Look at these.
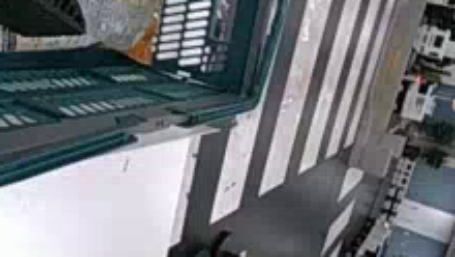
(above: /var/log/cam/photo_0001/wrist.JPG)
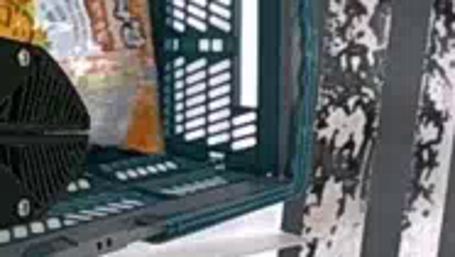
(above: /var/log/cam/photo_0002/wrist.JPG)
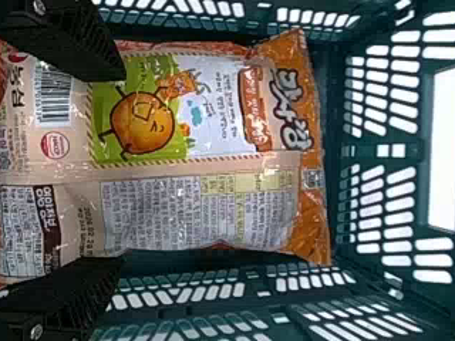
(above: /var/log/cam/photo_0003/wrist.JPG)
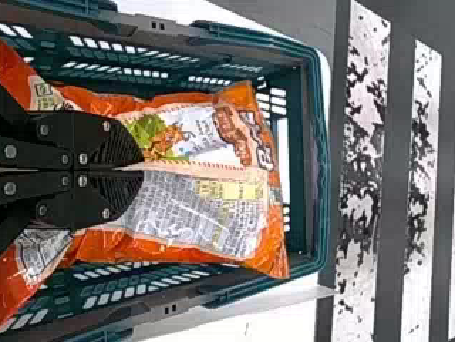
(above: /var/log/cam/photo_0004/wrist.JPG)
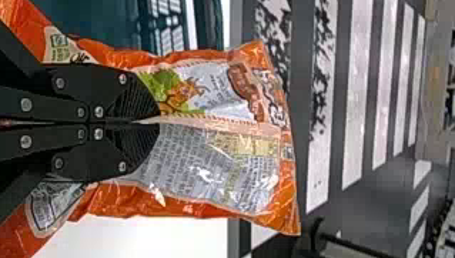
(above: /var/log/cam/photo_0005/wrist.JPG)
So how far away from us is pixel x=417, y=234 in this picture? ~6.72 metres
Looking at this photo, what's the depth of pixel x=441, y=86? ~6.27 metres
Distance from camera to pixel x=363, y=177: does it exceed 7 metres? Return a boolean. false
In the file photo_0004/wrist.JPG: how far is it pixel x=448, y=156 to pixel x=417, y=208 ~0.63 metres
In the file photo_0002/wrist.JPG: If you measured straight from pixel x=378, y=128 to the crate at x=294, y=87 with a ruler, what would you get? ~1.85 metres
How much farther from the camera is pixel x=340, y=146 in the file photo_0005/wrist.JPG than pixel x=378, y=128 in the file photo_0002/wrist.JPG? 0.83 metres
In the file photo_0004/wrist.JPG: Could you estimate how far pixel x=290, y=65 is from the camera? ~0.29 metres
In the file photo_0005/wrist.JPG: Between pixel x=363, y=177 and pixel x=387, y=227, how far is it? ~1.73 metres
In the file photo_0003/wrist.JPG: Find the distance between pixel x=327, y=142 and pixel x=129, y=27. ~0.18 metres
